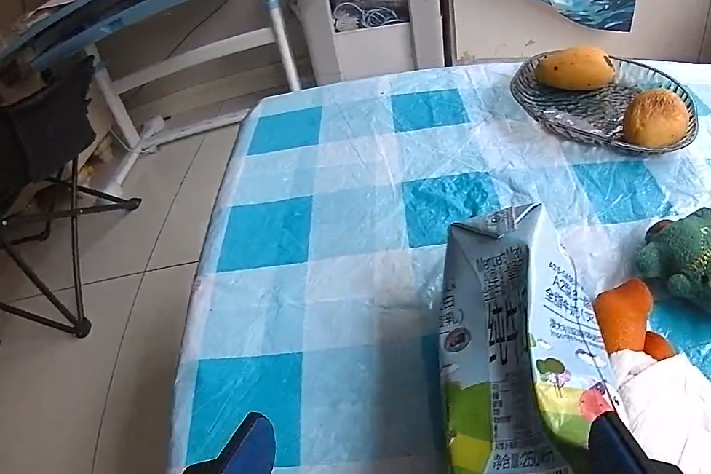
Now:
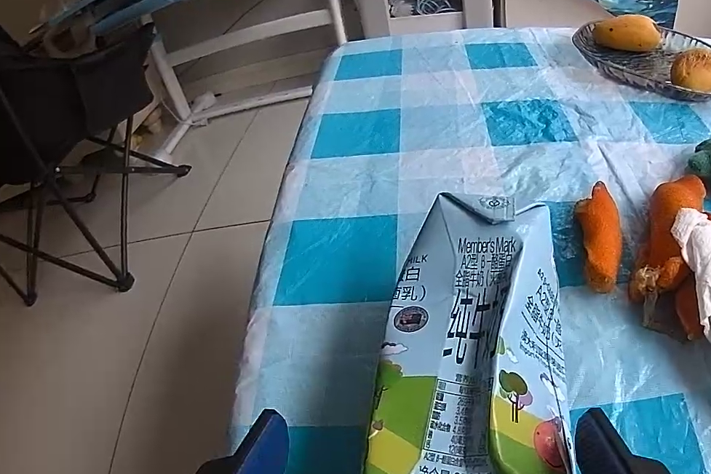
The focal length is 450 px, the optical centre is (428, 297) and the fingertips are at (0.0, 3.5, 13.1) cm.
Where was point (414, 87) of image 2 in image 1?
[331, 161]
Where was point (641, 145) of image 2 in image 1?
[583, 230]
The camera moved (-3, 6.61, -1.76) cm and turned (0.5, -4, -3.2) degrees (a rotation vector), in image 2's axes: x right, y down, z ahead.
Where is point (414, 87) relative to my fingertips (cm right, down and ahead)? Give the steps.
Same point in image 1: (331, 161)
Lens distortion: too large to triangulate
Estimated depth ≈ 31.1 cm
Right of the camera ≈ -1.1 cm
Down from the camera ≈ -15.8 cm
From the fingertips = (right, down, depth) - fingertips = (-1.1, -15.8, 31.1) - (0.0, 3.5, 13.1) = (-1.1, -19.3, 18.0) cm
Would closing now pinch that exact spot? no
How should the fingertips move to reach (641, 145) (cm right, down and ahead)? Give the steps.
Same point in image 1: (583, 230)
Lens distortion: too large to triangulate
Estimated depth ≈ 24.9 cm
Right of the camera ≈ 13.4 cm
Down from the camera ≈ -9.6 cm
From the fingertips = (right, down, depth) - fingertips = (13.4, -9.6, 24.9) - (0.0, 3.5, 13.1) = (13.4, -13.1, 11.8) cm
Would closing now pinch that exact spot? no
